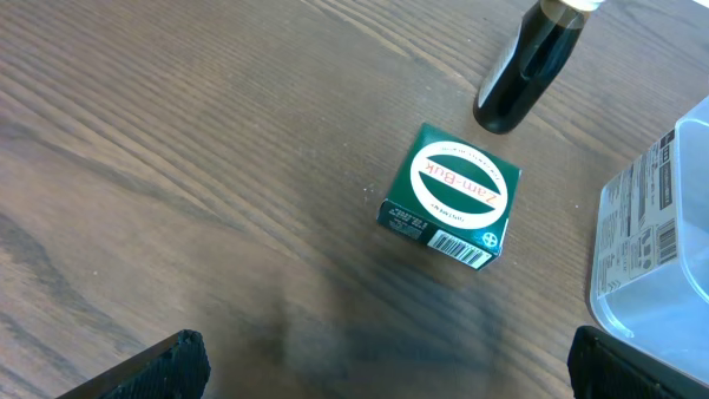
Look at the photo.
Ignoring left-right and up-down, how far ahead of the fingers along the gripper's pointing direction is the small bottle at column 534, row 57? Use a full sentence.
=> Looking down the gripper's axis, the fingertips are behind the small bottle at column 534, row 57 by 16.3cm.
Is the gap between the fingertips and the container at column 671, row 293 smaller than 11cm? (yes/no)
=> no
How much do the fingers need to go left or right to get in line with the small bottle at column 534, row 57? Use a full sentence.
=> The side offset from the fingertips to the small bottle at column 534, row 57 works out to 8.9cm right.
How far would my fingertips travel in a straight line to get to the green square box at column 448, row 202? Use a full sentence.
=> The gap from the gripper tips to the green square box at column 448, row 202 is around 11.8cm.
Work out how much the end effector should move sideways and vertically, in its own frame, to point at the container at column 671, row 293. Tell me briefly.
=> Move 12.6cm right and 2.9cm down.
